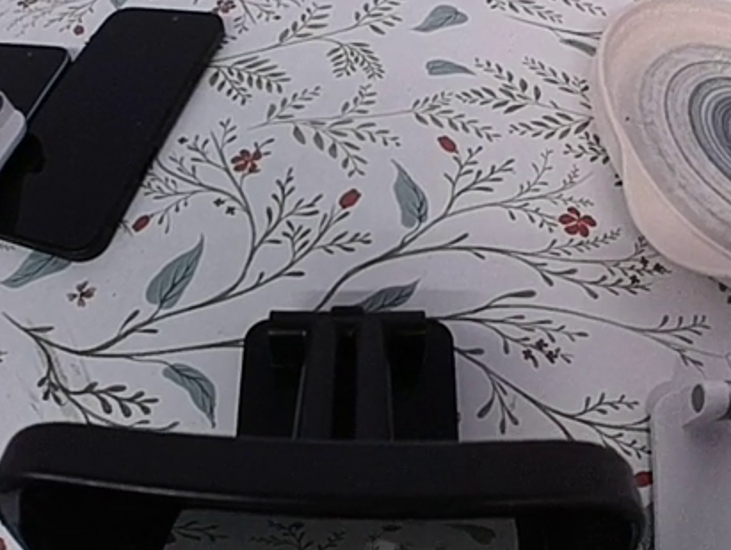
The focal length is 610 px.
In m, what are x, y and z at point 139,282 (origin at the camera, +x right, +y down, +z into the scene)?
(-0.086, 0.003, 0.219)

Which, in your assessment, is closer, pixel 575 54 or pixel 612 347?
pixel 612 347

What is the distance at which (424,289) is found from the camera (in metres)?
0.219

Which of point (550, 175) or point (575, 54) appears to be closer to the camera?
point (550, 175)

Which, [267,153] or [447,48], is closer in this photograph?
[267,153]

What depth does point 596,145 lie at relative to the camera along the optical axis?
0.254 m

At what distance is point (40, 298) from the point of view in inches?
8.46

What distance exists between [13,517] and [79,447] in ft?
0.038

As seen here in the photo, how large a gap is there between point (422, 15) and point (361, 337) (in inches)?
7.77

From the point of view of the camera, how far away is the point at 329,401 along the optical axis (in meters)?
0.150

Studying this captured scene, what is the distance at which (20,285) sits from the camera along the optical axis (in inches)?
8.56

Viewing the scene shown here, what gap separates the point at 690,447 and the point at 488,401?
0.244 feet

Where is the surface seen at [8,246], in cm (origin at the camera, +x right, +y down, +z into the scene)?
(-15.1, -1.1, 22.6)

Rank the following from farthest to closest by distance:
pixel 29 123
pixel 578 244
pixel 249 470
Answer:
1. pixel 29 123
2. pixel 578 244
3. pixel 249 470

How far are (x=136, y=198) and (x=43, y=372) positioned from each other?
0.268 ft

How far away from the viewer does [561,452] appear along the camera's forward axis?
0.053 metres

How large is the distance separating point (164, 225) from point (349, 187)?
0.076m

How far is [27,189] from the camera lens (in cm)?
23.2

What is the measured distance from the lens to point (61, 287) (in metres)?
0.217

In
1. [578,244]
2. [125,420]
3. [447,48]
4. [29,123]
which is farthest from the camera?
[447,48]

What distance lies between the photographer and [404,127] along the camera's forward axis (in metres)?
0.256

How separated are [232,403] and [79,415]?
0.184 ft

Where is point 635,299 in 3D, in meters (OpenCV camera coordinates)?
(0.104, 0.010, 0.217)
